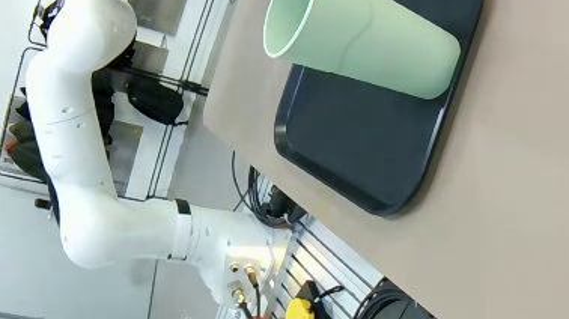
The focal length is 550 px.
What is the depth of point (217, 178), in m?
3.497
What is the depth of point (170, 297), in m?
4.015
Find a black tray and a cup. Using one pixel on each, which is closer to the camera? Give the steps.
Black tray: at (363, 137), depth ≈ 57.9 cm
Cup: at (330, 24), depth ≈ 39.1 cm
Compare the depths: 39.1 < 57.9
Answer: cup
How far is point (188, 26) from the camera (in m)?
4.001
